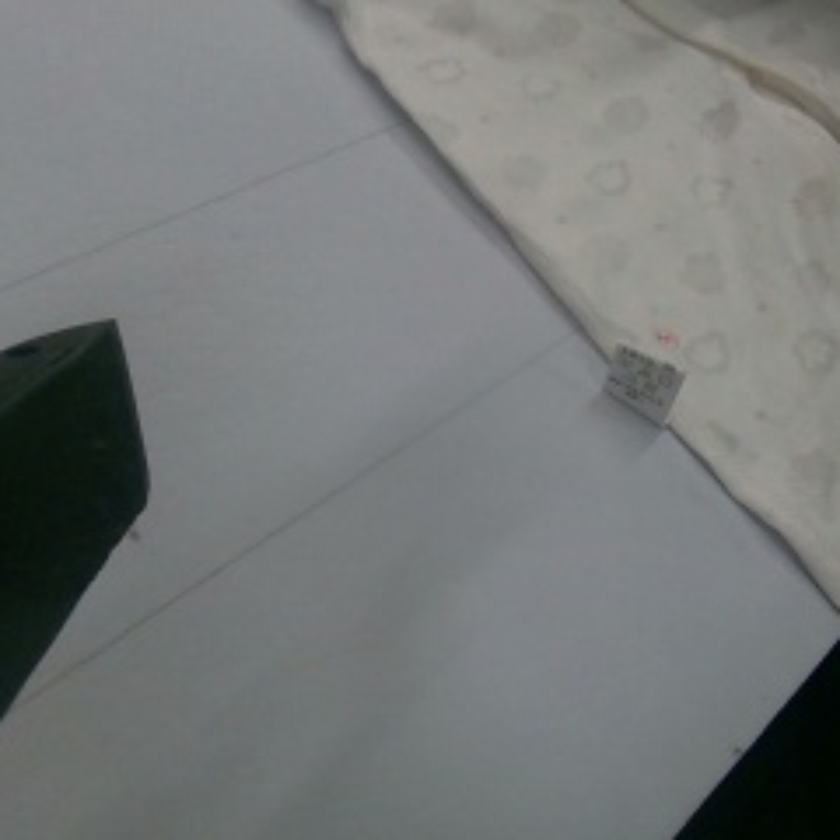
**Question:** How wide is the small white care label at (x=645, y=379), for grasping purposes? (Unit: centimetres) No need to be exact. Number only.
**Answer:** 2

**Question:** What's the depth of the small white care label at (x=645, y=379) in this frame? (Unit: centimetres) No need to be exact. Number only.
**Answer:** 20

